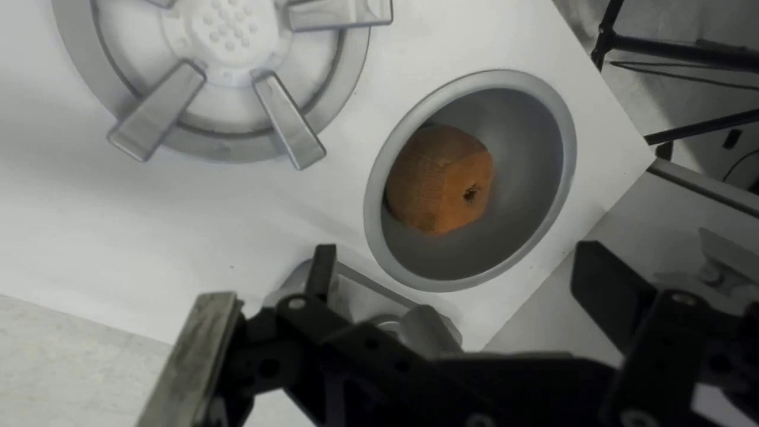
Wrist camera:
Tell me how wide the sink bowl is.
~0.175 meters.
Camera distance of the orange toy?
~0.301 meters.
